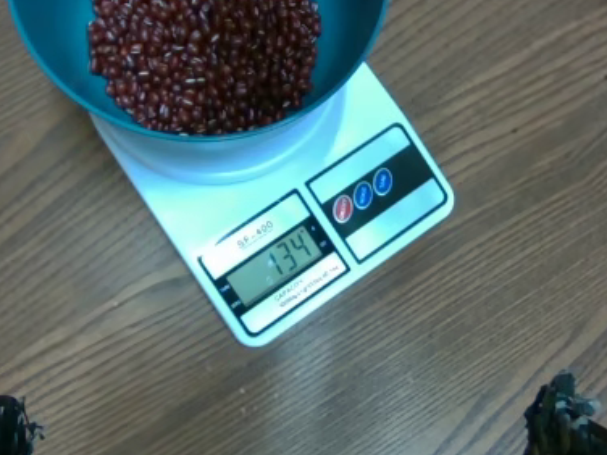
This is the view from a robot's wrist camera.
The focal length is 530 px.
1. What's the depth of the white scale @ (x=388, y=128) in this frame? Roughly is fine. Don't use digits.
thirty-one centimetres
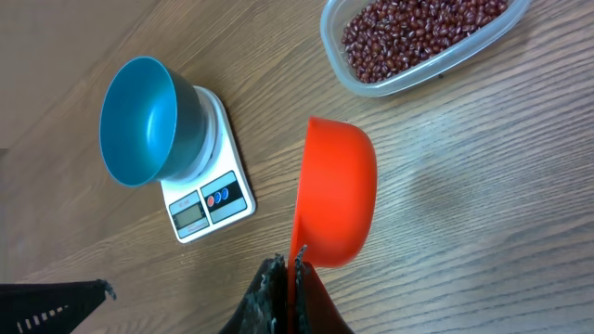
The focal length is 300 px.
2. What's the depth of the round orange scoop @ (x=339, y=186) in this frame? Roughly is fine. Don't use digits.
ten centimetres
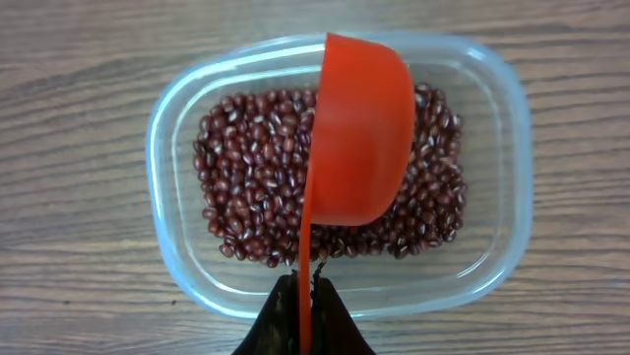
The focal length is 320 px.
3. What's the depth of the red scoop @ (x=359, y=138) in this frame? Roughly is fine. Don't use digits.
ten centimetres
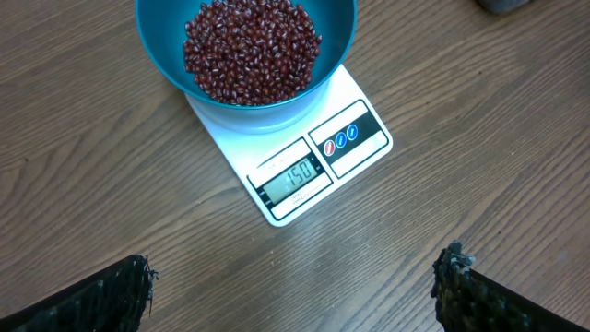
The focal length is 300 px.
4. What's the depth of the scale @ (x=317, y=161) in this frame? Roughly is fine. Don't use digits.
thirty centimetres
